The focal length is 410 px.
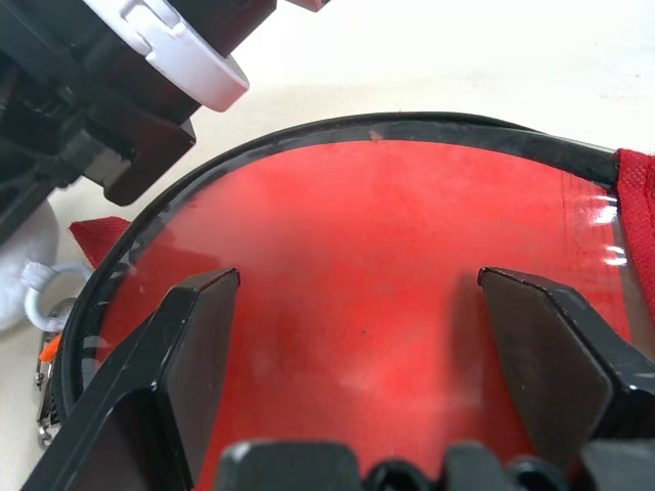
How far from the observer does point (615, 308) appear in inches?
3.97

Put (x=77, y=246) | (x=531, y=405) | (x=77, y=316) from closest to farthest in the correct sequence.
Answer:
1. (x=531, y=405)
2. (x=77, y=316)
3. (x=77, y=246)

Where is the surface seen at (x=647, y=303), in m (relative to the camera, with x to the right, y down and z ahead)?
(0.081, 0.014, 0.101)

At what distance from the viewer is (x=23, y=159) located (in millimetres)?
94

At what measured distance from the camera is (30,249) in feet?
0.43

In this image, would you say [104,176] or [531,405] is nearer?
[531,405]

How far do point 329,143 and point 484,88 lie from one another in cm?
9.3

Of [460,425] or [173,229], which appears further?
[173,229]

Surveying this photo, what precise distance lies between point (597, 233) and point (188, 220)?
0.410 feet

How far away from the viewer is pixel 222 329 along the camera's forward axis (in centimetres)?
9.0

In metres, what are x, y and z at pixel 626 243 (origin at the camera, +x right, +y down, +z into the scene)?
(0.082, -0.001, 0.109)

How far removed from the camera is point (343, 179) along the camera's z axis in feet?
0.46

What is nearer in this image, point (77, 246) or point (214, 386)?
point (214, 386)

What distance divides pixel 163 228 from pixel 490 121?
119 mm

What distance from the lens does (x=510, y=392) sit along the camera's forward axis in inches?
3.40

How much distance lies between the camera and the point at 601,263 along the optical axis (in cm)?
10.8

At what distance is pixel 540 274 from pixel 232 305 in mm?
82

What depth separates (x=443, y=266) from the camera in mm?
115

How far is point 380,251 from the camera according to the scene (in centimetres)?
12.0

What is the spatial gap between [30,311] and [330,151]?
0.370 ft

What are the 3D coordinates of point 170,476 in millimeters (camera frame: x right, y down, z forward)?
(-26, 38, 66)

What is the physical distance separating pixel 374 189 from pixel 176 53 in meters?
0.07

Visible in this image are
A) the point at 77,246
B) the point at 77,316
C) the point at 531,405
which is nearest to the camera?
the point at 531,405
